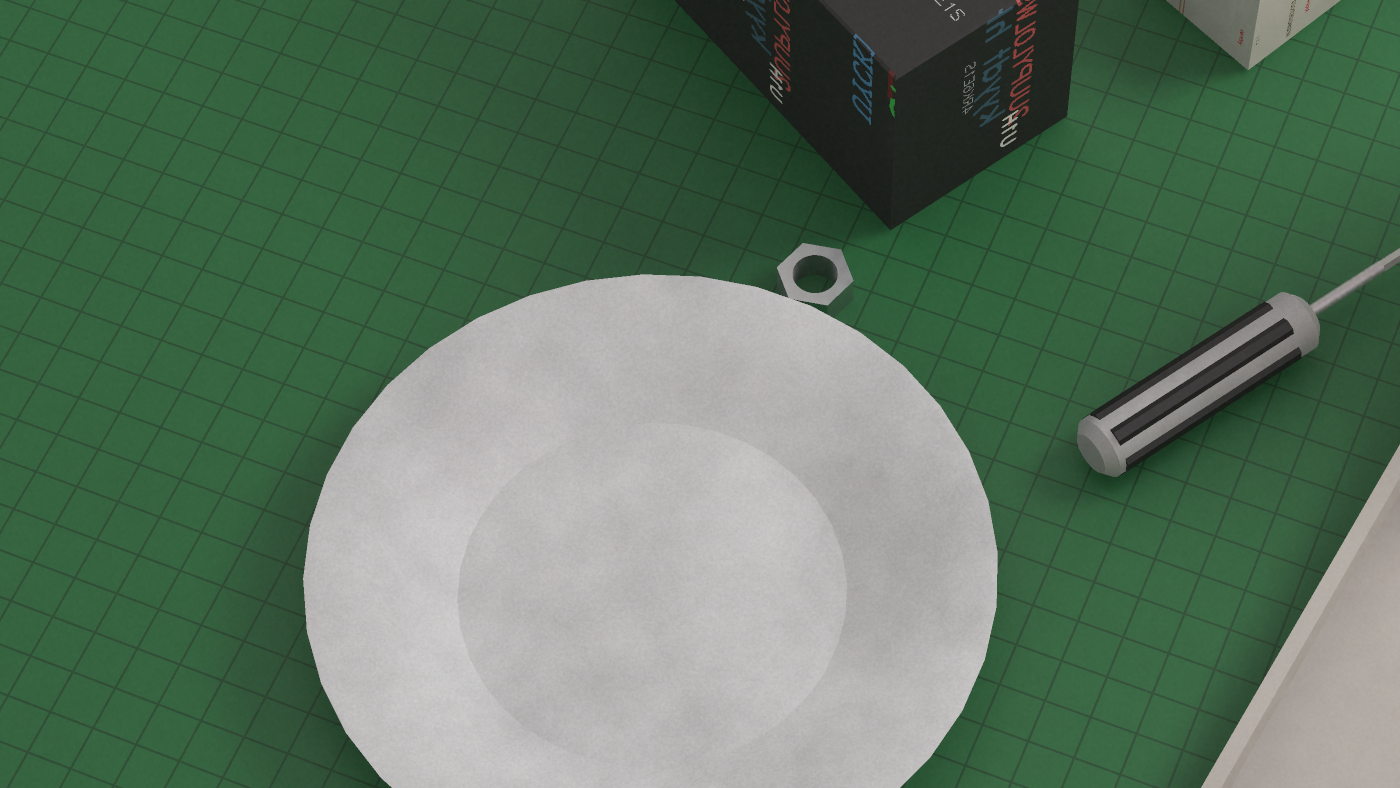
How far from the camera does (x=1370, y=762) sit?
99.9cm

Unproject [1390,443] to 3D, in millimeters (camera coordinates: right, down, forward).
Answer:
(192, 14, 1053)

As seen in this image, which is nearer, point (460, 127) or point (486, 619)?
point (486, 619)

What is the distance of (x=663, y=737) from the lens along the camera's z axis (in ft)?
3.30

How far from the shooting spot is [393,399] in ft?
3.44

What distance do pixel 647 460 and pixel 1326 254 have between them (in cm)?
20.5

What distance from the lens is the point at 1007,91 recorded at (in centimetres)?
107.6

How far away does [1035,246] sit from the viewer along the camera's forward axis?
42.89 inches

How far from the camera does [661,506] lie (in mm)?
1043

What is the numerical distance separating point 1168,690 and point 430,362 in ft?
0.73

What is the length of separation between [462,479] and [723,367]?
0.261ft

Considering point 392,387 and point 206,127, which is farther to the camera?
point 206,127

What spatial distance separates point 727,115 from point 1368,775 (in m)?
0.27

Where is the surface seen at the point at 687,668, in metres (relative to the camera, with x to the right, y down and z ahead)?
(-0.003, 0.074, 1.017)

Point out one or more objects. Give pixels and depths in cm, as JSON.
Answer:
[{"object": "screwdriver", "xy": [1209, 377], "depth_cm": 104.3}]

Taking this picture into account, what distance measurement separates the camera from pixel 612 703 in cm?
101.2

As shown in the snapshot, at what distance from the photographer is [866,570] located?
1029 millimetres
